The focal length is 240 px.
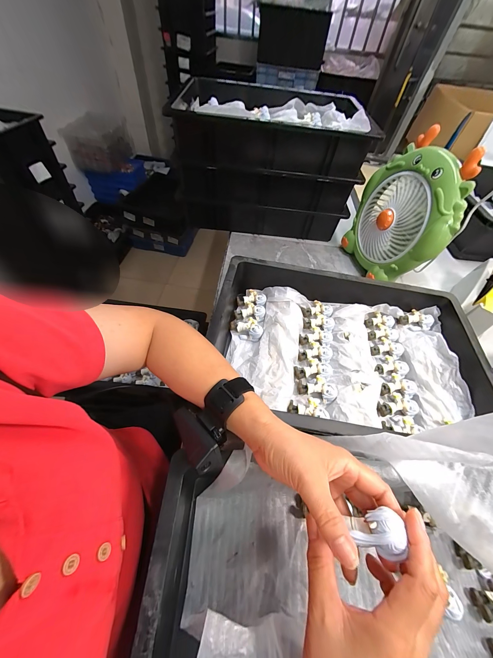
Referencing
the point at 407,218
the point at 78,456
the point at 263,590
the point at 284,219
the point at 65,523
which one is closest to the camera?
the point at 65,523

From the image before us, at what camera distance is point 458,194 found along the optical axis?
39.8 cm

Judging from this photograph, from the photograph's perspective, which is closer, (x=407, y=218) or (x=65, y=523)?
(x=65, y=523)

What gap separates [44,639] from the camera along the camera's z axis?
0.152 metres

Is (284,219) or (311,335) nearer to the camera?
(311,335)

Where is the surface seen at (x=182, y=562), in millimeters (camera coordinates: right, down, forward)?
(-73, 269, 279)

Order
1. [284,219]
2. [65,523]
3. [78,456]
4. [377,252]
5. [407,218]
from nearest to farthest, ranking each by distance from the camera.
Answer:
[65,523], [78,456], [407,218], [377,252], [284,219]

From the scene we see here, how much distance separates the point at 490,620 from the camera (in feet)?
0.870

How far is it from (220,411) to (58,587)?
6.37 inches

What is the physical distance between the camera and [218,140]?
2.035 feet

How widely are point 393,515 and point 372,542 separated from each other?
0.027m

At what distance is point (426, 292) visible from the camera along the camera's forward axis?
45.8cm

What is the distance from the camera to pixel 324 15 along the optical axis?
1.517 meters

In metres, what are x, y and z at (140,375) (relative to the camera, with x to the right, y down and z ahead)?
(-0.327, 0.141, 0.742)

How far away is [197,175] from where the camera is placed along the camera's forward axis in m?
0.600

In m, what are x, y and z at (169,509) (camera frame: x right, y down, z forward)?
(-0.076, 0.178, 0.238)

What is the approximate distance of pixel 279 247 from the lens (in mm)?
667

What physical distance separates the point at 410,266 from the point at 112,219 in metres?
2.546

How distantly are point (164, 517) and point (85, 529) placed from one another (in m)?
0.068

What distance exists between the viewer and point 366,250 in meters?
0.580

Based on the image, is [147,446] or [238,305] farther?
[238,305]

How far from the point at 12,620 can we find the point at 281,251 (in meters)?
0.683

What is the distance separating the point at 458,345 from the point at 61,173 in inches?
65.37
